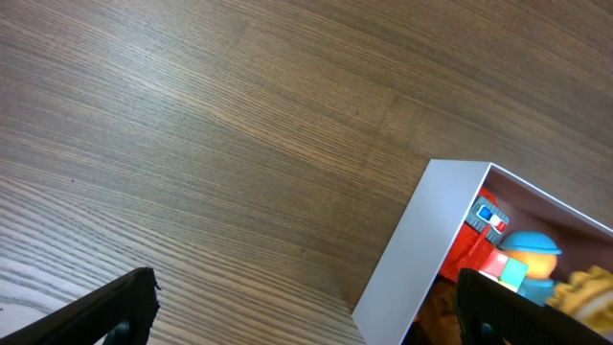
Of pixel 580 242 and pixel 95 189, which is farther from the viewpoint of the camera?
pixel 580 242

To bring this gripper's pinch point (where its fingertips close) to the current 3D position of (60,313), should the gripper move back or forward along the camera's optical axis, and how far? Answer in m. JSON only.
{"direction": "back", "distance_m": 0.030}

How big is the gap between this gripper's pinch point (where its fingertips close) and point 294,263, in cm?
23.4

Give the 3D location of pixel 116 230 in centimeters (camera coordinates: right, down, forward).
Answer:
(-18.3, 5.4, 29.6)

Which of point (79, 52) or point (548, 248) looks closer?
point (79, 52)

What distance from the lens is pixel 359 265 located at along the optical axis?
331mm

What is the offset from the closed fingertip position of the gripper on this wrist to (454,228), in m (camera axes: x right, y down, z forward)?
(0.118, 0.010, 0.150)

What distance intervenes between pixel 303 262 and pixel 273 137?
13.1 centimetres

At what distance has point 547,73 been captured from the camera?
34.8 centimetres

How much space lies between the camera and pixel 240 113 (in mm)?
306

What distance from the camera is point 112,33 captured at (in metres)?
0.29

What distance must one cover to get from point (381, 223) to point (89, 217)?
28.9 centimetres

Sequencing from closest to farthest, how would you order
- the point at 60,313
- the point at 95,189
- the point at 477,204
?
the point at 60,313 → the point at 477,204 → the point at 95,189

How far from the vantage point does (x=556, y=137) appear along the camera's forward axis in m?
0.35

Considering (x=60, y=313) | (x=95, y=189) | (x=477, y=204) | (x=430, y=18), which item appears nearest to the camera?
(x=60, y=313)

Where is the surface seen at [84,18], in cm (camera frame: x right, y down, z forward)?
(-20.4, -14.2, 28.2)

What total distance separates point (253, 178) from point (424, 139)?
7.31 inches

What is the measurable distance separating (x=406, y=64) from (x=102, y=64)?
29.7 cm

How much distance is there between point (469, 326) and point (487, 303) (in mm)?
13

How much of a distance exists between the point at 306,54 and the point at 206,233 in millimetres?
205

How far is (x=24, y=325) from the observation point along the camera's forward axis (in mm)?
291

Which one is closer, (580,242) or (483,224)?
(483,224)

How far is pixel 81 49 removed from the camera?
0.28 m

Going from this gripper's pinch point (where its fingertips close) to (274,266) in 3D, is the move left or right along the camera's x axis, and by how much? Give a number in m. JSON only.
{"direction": "left", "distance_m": 0.033}

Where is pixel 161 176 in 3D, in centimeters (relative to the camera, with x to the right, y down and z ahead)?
(-14.1, 0.3, 29.9)

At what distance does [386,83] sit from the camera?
0.32 metres

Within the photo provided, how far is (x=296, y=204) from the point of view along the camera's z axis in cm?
31.8
